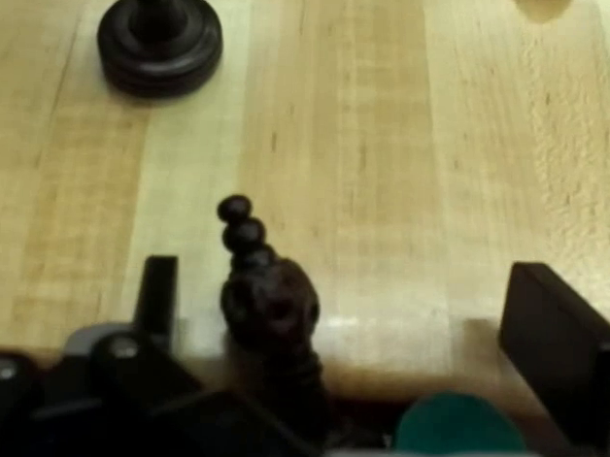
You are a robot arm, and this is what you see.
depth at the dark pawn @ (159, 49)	19.3 centimeters
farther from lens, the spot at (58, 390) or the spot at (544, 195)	the spot at (544, 195)
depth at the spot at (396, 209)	19.2 centimeters
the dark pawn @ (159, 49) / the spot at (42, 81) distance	3.9 centimeters
